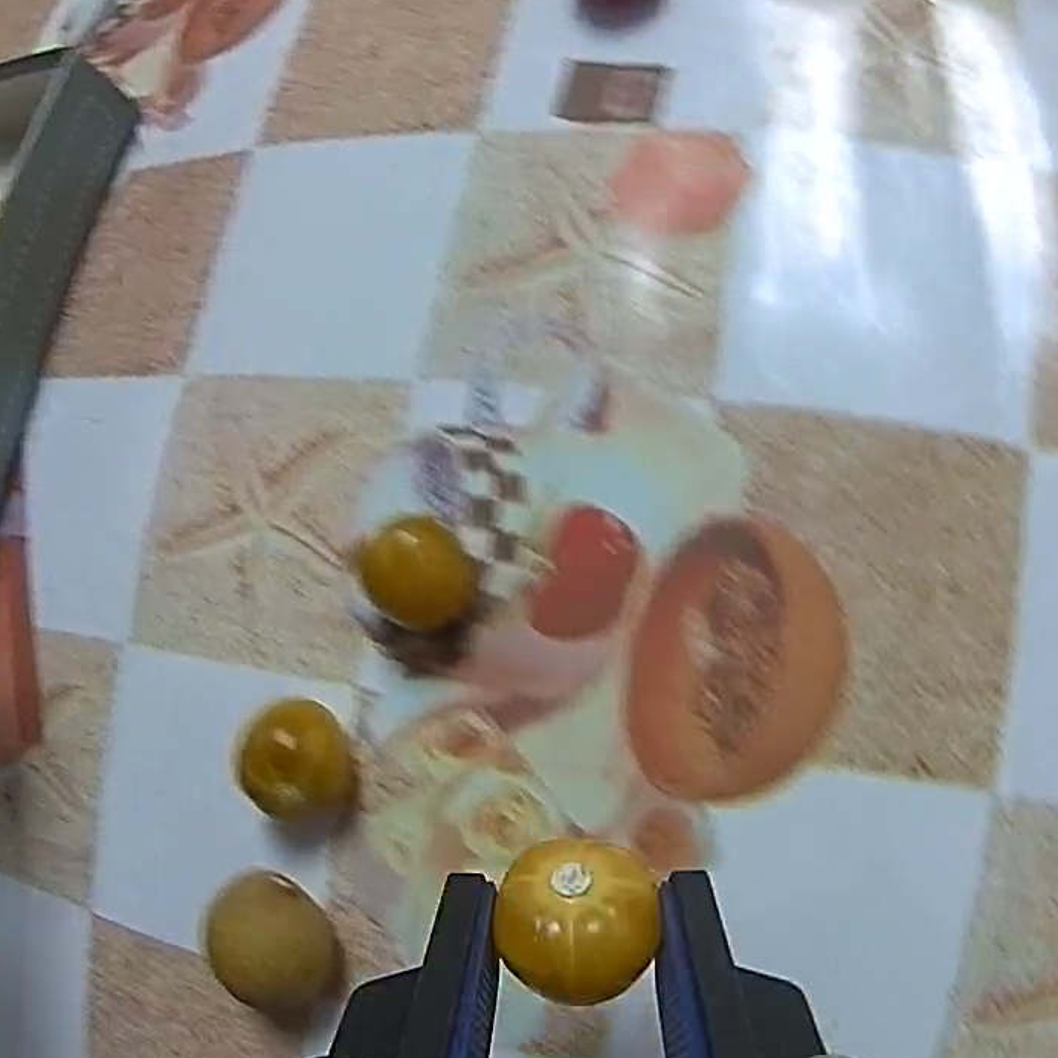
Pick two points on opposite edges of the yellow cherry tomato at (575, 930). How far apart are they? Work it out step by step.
True size: about 2.2 cm
Edge pixels: (568, 1007), (585, 837)
Size in pixels = sqrt((585 - 568)^2 + (1007 - 837)^2) = 171 px
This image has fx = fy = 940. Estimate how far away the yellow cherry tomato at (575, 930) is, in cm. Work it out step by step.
Distance from the camera = focal length * true size / size in pixels = 940 * 2.2 / 171 = 12.1 cm
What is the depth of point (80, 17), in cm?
24.2
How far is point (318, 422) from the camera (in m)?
0.199
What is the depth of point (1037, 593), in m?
0.162
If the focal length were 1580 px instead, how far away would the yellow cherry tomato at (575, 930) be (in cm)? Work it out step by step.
Distance from the camera = focal length * true size / size in pixels = 1580 * 2.2 / 171 = 20.3 cm
